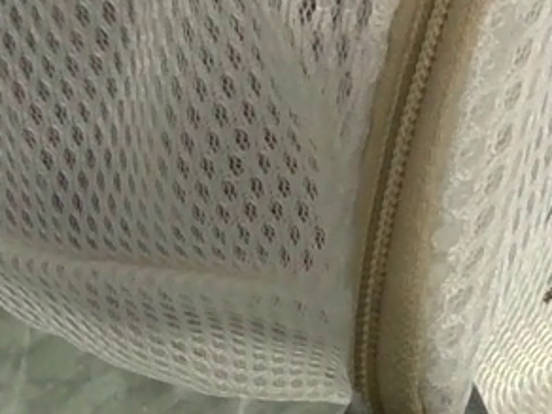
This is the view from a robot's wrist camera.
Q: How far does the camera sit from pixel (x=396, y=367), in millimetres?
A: Approximately 105mm.
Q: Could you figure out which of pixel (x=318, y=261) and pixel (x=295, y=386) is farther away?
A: I'd go with pixel (x=295, y=386).
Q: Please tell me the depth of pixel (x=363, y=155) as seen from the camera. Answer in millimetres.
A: That's 101mm.
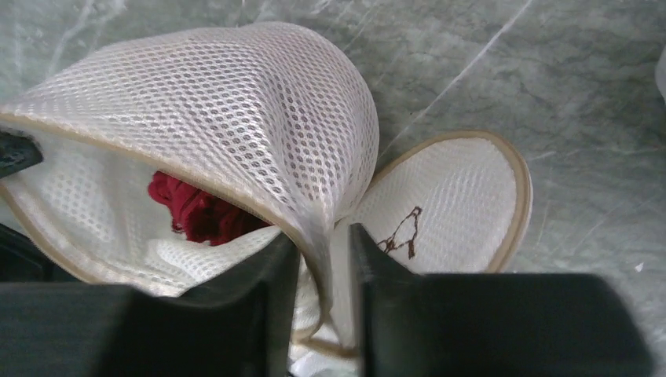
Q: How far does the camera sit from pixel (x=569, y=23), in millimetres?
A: Approximately 218mm.
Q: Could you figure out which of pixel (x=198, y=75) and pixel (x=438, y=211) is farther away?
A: I'd go with pixel (x=438, y=211).
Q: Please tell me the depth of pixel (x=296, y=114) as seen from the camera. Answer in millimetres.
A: That's 158mm.
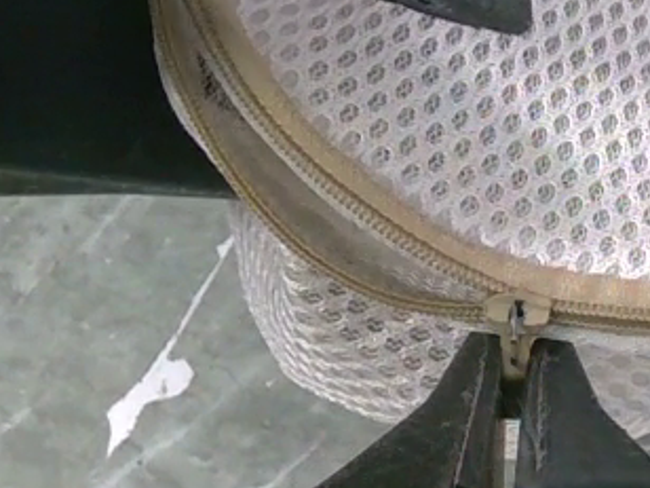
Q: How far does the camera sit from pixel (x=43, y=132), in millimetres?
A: Approximately 151mm.
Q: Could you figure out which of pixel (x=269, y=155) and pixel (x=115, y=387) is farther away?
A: I'd go with pixel (x=115, y=387).
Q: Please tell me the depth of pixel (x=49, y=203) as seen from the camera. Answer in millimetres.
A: That's 323mm.
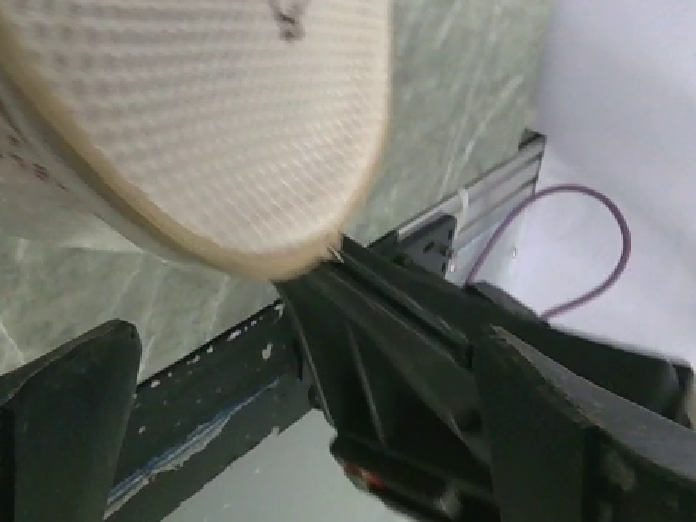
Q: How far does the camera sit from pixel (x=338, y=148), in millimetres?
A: Approximately 191mm.
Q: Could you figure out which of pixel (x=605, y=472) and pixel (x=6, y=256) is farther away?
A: I'd go with pixel (x=6, y=256).
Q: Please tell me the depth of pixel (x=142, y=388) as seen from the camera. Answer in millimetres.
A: That's 359mm.
